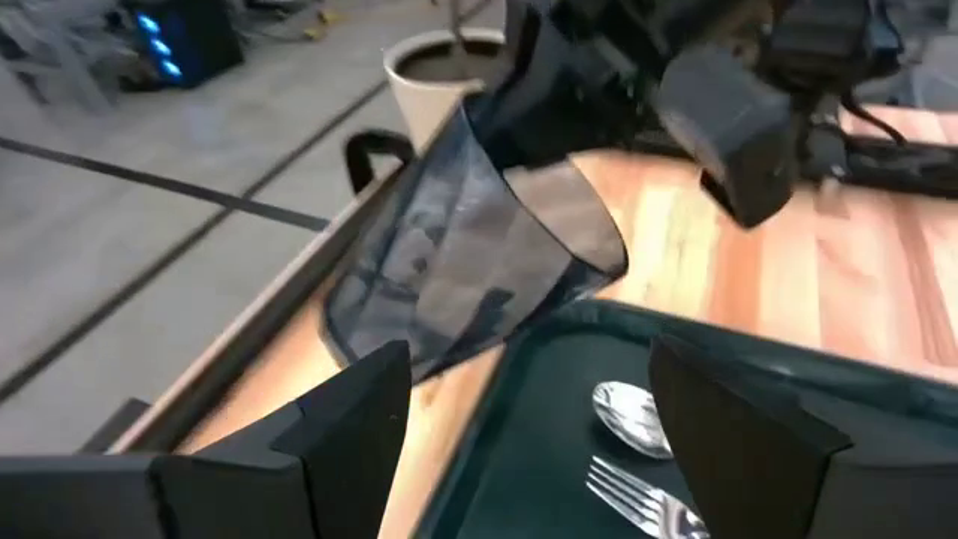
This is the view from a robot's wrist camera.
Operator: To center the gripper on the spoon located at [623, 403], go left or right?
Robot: Right.
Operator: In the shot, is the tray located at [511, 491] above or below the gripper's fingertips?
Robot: Below.
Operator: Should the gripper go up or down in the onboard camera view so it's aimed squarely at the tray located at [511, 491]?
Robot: Down.
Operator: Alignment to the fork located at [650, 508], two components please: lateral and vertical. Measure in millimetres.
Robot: 89 mm right, then 173 mm down.
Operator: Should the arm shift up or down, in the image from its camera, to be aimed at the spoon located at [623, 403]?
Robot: Down.
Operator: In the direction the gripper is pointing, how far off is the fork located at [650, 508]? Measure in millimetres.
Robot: 126 mm.
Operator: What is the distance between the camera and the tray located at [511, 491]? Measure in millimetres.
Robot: 300 mm.
